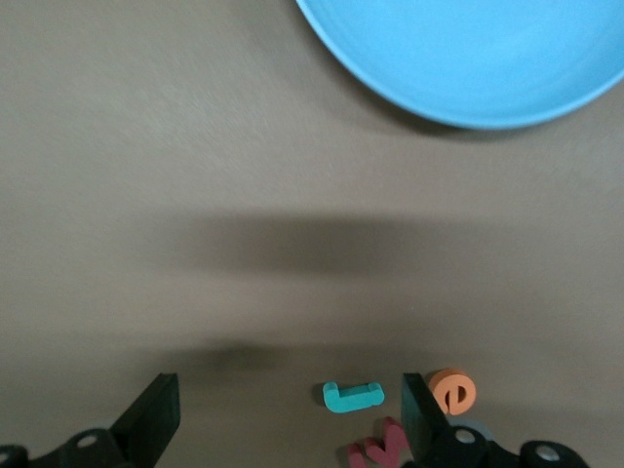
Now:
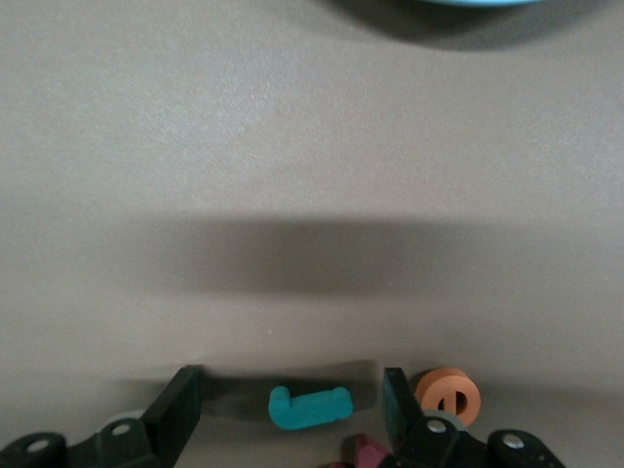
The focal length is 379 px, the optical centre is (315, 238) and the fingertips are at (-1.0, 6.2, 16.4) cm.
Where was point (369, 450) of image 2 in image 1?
[394, 428]
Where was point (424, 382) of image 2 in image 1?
[434, 380]
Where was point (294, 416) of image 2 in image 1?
[342, 403]
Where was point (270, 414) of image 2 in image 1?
[325, 401]
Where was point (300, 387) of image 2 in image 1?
[339, 378]
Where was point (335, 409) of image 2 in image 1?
[372, 398]
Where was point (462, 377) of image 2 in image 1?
[463, 376]
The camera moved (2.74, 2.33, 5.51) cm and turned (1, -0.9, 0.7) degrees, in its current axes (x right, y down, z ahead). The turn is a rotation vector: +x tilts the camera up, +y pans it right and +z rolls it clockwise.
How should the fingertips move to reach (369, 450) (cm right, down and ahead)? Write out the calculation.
In image 1: (394, 428)
Lens distortion: small
With the camera's turn undone = (394, 428) rotated by (-1, 0.9, -0.7) degrees = (403, 436)
Parallax in x = 403 − 369 = 34 px
Pixels from centre = 403 − 315 = 88 px
Depth = (focal length × move right − pixels from centre × move ahead) ÷ parallax = (379 × 2.74 − 88 × 5.51) ÷ 34 = (1038.46 − 484.88) ÷ 34 = 553.58 ÷ 34 = 16.3 cm
Right of the camera = (x − centre x) × depth ÷ focal length = (369 − 315) × 16.3 ÷ 379 = 2.3 cm
Down from the camera = (y − centre y) × depth ÷ focal length = (450 − 238) × 16.3 ÷ 379 = 9.1 cm
From the fingertips = (right, down, depth) − fingertips = (2.3, 9.1, 16.3) − (-1.0, 6.2, 16.4) = (3.3, 2.9, -0.1) cm
Is that point where the fingertips would close? no
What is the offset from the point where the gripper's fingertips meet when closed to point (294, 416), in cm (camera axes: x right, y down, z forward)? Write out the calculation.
In image 1: (342, 403)
Lens distortion: small
With the camera's turn undone = (342, 403) rotated by (-1, 0.9, -0.7) degrees = (350, 411)
Parallax in x = 350 − 294 = 56 px
Pixels from centre = 350 − 315 = 35 px
Depth = (focal length × move right − pixels from centre × move ahead) ÷ parallax = (379 × 2.74 − 35 × 5.51) ÷ 56 = (1038.46 − 192.85) ÷ 56 = 845.61 ÷ 56 = 15.1 cm
Right of the camera = (x − centre x) × depth ÷ focal length = (294 − 315) × 15.1 ÷ 379 = -0.8 cm
Down from the camera = (y − centre y) × depth ÷ focal length = (416 − 238) × 15.1 ÷ 379 = 7.1 cm
From the fingertips = (right, down, depth) − fingertips = (-0.8, 7.1, 15.1) − (-1.0, 6.2, 16.4) = (0.2, 0.9, -1.3) cm
Is that point where the fingertips would close? yes
